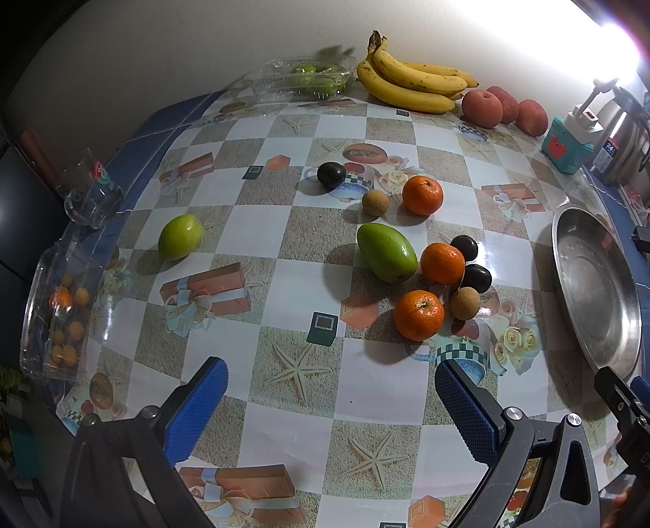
Is the width of the large green fruit at <386, 252> shorter than 2.5 centimetres? Return JSON.
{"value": false}
Along the camera's axes, how far is it from the orange at <418, 314> to the large green fruit at <386, 252> in each of left/right, up/down and forward/back? (in centimeters) Roughly is fine. Positive means left and down and forward. Return JSON.
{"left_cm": 2, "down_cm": -4, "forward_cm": 2}
